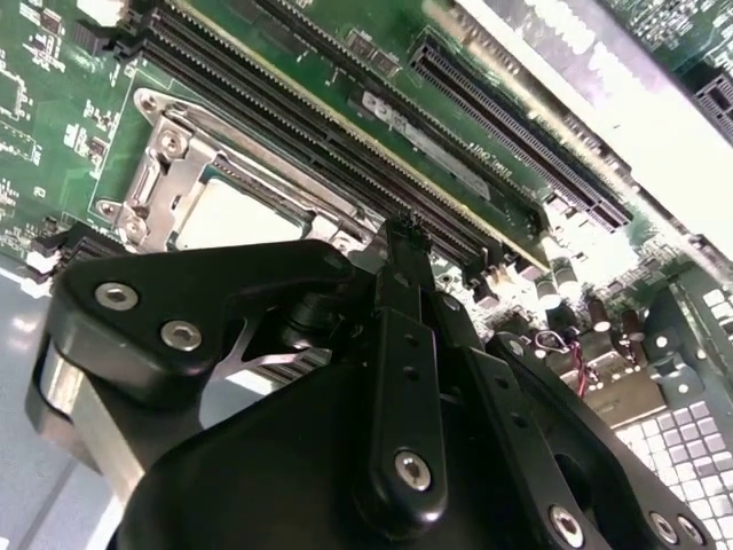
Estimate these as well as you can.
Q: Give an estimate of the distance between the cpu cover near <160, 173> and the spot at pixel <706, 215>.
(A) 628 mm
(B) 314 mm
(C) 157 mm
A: C
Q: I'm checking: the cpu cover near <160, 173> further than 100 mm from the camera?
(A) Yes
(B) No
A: A
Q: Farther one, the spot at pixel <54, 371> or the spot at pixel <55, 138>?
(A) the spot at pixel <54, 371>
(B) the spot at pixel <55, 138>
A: B
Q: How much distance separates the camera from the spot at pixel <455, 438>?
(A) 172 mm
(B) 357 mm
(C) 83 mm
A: C
